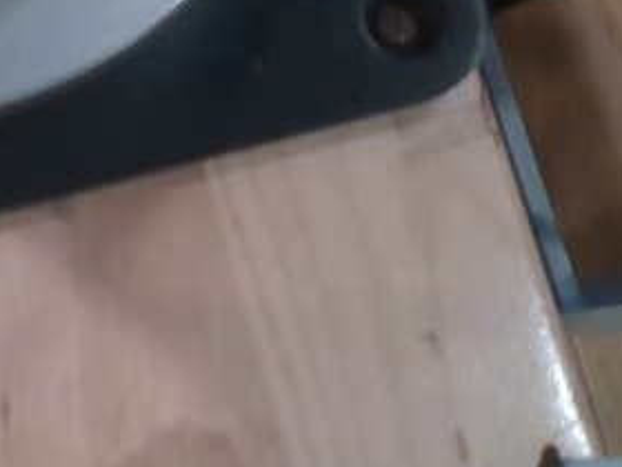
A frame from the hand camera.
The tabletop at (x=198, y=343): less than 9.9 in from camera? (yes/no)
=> yes
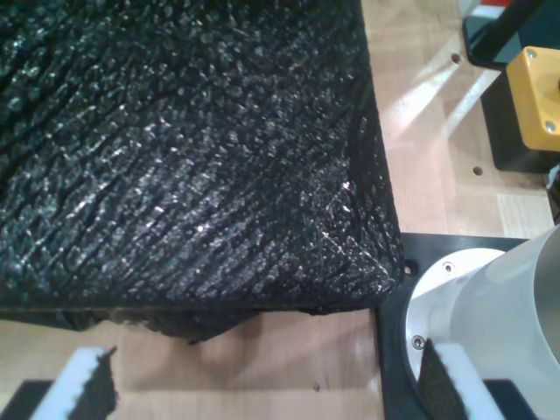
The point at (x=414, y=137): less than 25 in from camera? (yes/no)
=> yes
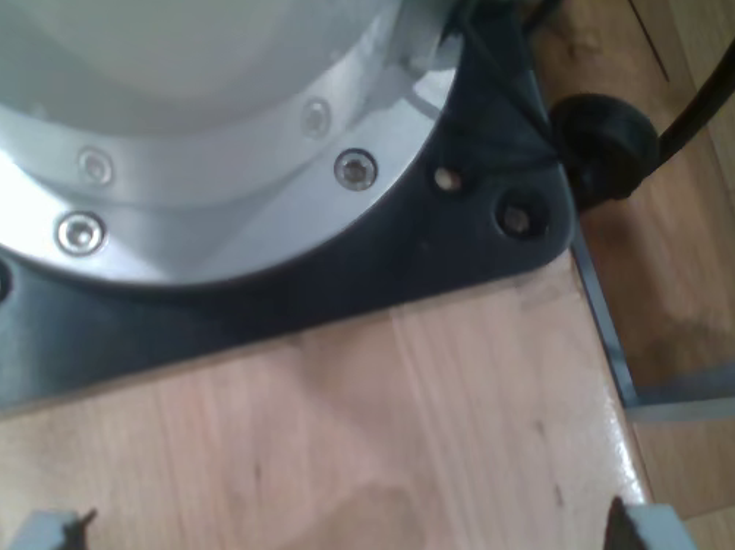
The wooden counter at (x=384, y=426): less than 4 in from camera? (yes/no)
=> no
